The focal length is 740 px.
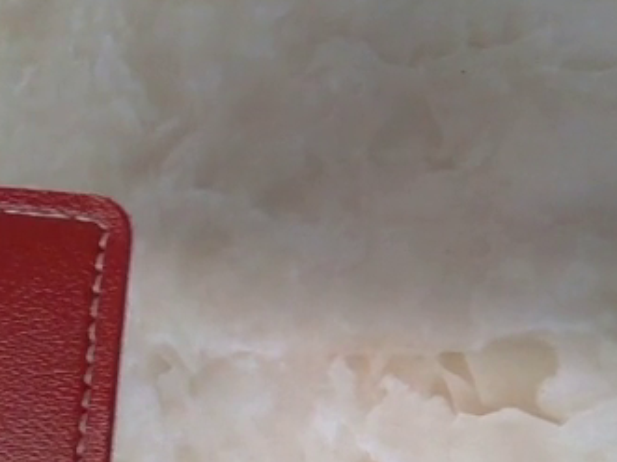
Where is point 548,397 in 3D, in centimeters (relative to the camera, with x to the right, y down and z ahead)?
(7.4, 5.1, 21.9)

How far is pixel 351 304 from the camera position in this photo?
0.266 meters

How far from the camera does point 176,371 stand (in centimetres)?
30.5

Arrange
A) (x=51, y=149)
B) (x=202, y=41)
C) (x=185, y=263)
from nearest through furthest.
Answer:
1. (x=185, y=263)
2. (x=202, y=41)
3. (x=51, y=149)

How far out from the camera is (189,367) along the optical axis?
0.302m

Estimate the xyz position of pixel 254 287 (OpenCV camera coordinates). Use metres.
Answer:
(-0.021, 0.023, 0.293)

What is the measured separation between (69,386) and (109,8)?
32.7cm

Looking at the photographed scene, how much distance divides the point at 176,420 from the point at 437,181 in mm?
144

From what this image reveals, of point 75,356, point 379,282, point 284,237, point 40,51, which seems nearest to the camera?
point 75,356

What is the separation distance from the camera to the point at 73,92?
0.386 m

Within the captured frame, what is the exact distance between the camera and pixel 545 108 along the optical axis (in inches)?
9.59

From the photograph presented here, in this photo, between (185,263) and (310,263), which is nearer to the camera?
(310,263)

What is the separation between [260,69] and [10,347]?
0.788 feet

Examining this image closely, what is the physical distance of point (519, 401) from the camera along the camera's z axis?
0.224 metres

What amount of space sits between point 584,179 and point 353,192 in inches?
3.34

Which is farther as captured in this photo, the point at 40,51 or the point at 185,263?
the point at 40,51

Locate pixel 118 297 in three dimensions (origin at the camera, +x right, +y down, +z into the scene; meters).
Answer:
(-0.024, 0.009, 0.094)

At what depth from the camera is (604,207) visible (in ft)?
0.737

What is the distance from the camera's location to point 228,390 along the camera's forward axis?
0.944ft

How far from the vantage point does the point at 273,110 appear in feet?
1.015

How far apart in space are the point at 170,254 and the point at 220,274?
3.1 cm

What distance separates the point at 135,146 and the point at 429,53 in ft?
0.486

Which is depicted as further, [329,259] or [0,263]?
[329,259]
